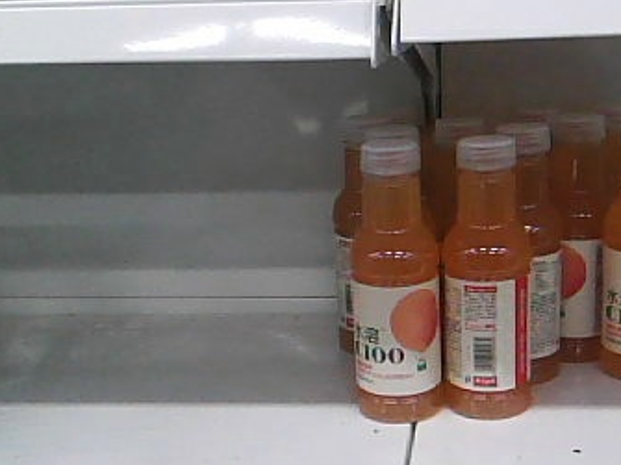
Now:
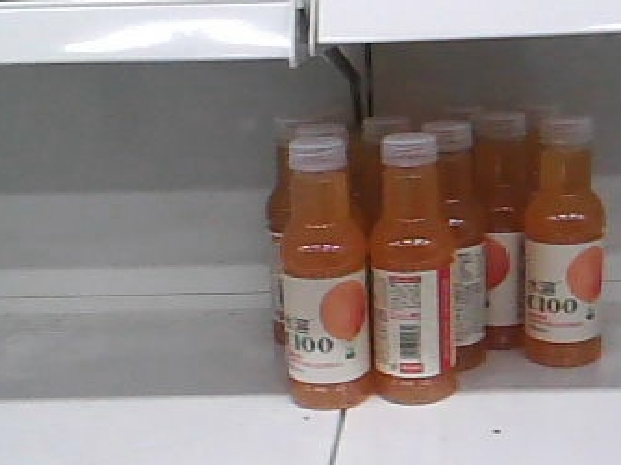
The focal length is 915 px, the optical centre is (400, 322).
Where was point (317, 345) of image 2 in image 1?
[388, 356]
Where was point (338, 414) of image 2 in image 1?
[408, 427]
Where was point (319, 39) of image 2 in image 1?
[402, 38]
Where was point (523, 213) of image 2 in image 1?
[602, 220]
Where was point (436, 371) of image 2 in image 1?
[511, 385]
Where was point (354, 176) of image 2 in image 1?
[425, 180]
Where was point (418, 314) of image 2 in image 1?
[493, 325]
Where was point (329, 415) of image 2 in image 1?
[399, 429]
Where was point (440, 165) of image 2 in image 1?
[517, 169]
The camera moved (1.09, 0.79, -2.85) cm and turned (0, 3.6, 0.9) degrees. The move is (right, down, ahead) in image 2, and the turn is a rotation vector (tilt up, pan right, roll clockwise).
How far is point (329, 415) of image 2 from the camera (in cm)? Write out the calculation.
Same point in image 1: (399, 429)
Lens distortion: small
With the camera's turn undone = (399, 429) rotated by (0, -3.6, -0.9) degrees = (343, 430)
Disparity in y = 430 − 415 = 15 px
Pixels from centre = 430 − 322 = 108 px
Depth = (focal length × move down − pixels from centre × move ahead) ÷ disparity = (915 × 0.79 − 108 × (-2.85)) ÷ 15 = (722.85 − (-307.8)) ÷ 15 = 1030.65 ÷ 15 = 68.7 cm
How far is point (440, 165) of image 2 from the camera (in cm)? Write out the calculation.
Same point in image 1: (517, 169)
Lens distortion: small
With the camera's turn undone = (517, 169) rotated by (0, -3.6, -0.9) degrees = (457, 169)
Disparity in x = 457 − 440 = 17 px
Pixels from centre = 457 − 400 = 57 px
Depth = (focal length × move right − pixels from centre × move ahead) ÷ disparity = (915 × 1.09 − 57 × (-2.85)) ÷ 17 = (997.35 − (-162.45)) ÷ 17 = 1159.8 ÷ 17 = 68.2 cm
